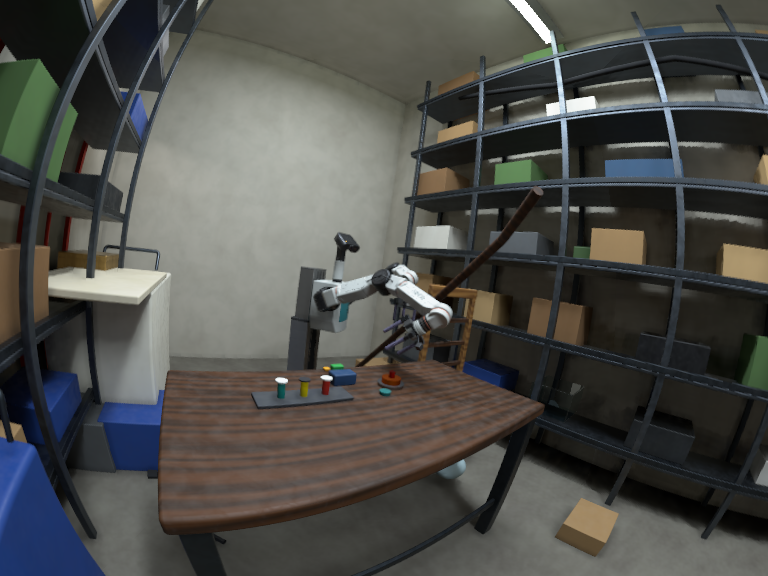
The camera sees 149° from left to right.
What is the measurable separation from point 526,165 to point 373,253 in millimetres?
2432

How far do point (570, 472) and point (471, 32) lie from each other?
4.119 meters

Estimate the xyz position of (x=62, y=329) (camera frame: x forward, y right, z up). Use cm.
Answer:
(87.4, -168.5, -21.8)

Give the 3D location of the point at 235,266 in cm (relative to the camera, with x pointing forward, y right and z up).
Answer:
(300.3, -165.2, 23.9)

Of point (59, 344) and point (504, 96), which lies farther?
point (504, 96)

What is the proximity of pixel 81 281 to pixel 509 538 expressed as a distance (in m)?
2.428

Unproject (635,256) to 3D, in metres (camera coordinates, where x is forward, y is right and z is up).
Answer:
(1.367, 1.565, 0.196)

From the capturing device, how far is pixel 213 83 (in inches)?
95.91

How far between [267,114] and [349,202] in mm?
1563

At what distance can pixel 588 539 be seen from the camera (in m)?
0.834

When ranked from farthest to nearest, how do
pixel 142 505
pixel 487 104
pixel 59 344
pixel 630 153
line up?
1. pixel 487 104
2. pixel 630 153
3. pixel 59 344
4. pixel 142 505

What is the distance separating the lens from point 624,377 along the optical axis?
159.9cm

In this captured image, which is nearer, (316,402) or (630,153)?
(316,402)

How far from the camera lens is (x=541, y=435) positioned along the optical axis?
2.023 metres

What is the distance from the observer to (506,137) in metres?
2.175

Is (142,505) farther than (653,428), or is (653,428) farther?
(653,428)

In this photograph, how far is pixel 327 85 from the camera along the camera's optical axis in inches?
128.27

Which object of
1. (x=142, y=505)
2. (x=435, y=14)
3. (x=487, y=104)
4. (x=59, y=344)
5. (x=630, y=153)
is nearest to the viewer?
(x=142, y=505)

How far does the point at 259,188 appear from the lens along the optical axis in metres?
3.031

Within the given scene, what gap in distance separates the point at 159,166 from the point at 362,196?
2.582 metres

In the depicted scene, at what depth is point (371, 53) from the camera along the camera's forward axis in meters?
2.832

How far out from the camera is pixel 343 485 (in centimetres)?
52.8

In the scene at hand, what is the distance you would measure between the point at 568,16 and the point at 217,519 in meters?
3.749
